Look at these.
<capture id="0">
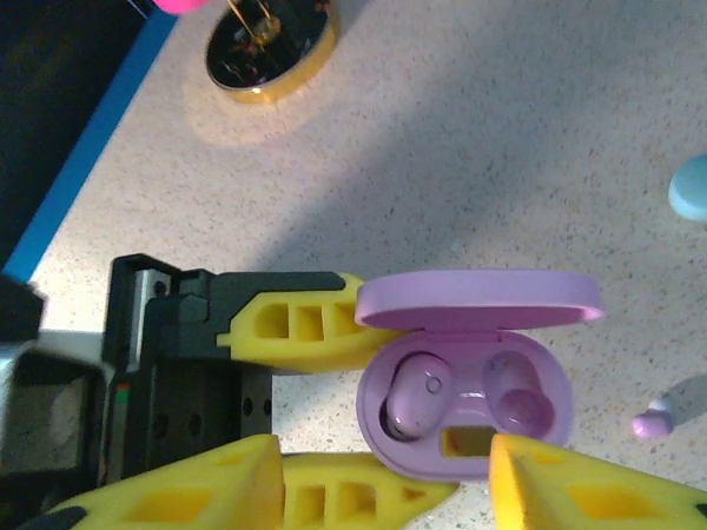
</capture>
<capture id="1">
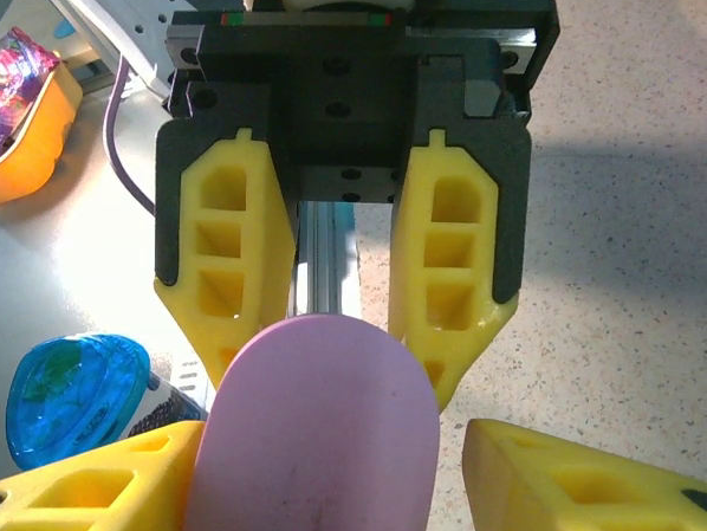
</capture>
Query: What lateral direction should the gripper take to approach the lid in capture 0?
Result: Right.
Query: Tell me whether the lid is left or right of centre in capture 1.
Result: Left.
